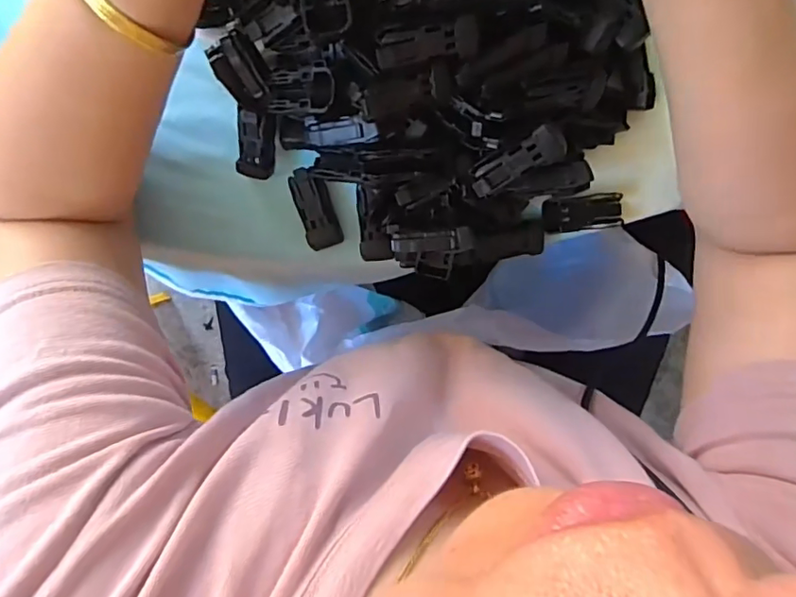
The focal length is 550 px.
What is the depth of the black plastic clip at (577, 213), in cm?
32.3
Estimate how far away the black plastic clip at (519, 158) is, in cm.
27.1
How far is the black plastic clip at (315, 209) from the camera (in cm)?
32.6
